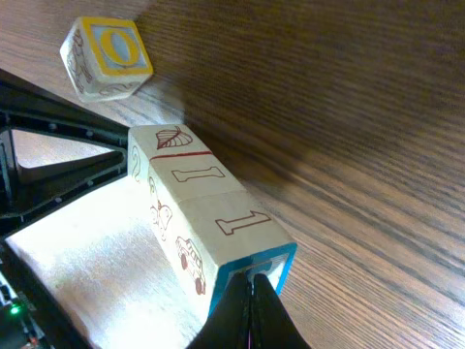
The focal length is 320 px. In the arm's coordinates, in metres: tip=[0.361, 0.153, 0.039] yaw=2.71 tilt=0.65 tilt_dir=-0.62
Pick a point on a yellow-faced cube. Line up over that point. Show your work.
Yellow-faced cube: at (105, 57)
Going straight down, the gripper lands at: (317, 227)
Offset right in the image: about -0.103 m
Offset up in the image: about 0.069 m
Image right, in the arm's axes = (cos(yaw), sin(yaw)) = (cos(2.71), sin(2.71)) = (-0.908, 0.418)
Image up, in the arm's axes = (-sin(yaw), cos(yaw)) = (-0.418, -0.908)
Move = offset right * image right + offset up * image up = -0.103 * (-0.908, 0.418) + 0.069 * (-0.418, -0.908) = (0.065, -0.106) m
New position = tip + move = (0.361, 0.153) + (0.065, -0.106) = (0.426, 0.047) m
Distance to move = sqrt(0.065^2 + (-0.106)^2) = 0.124 m
Lined up before the move (within 0.02 m)? 0.124 >= 0.02, so no
